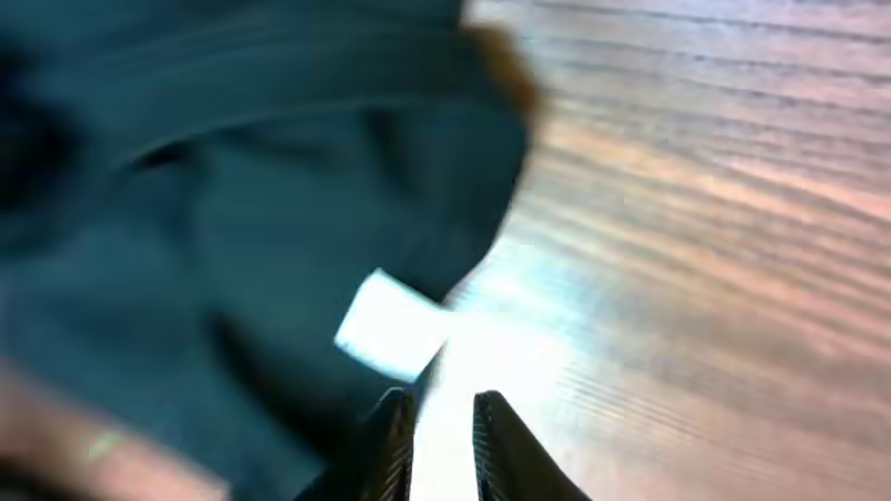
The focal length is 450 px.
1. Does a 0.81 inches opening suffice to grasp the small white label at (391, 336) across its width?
No
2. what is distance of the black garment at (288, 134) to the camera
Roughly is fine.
The black garment at (288, 134) is at a depth of 6 inches.
